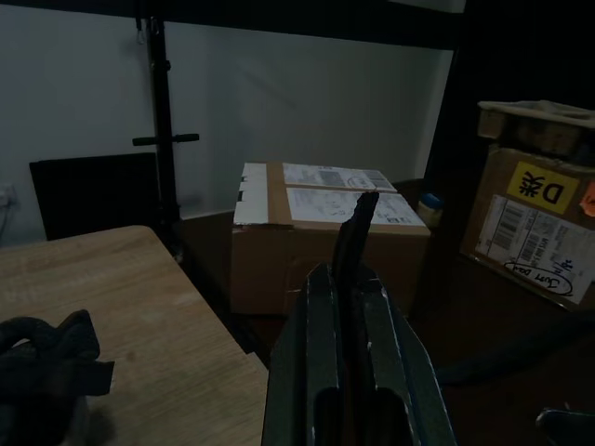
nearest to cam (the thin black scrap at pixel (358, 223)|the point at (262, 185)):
thin black scrap at pixel (358, 223)
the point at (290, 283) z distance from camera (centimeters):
40.7
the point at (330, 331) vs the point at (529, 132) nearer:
point at (330, 331)
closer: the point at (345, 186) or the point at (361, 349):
point at (361, 349)
